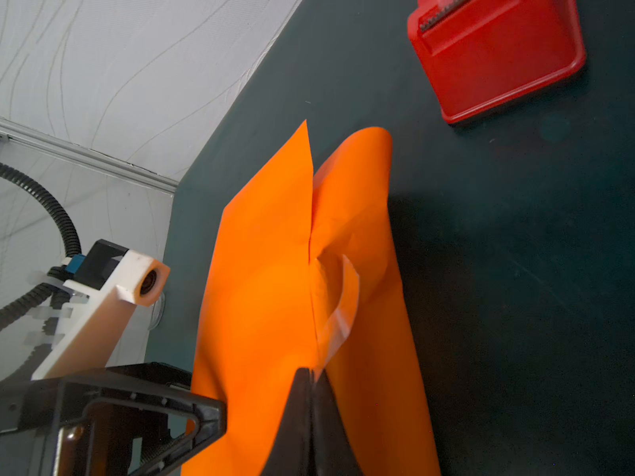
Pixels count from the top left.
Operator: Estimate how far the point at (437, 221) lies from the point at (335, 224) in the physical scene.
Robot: 75 mm
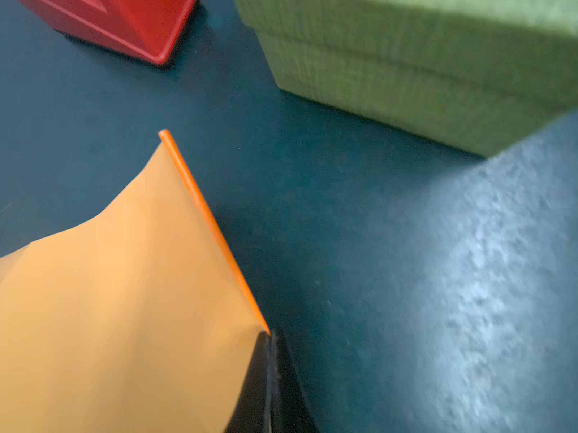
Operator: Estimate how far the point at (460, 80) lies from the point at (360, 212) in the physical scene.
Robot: 70 mm
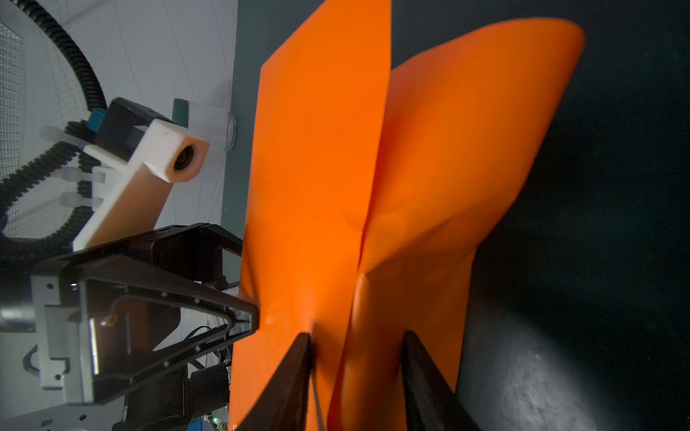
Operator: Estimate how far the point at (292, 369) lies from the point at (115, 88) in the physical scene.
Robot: 707 mm
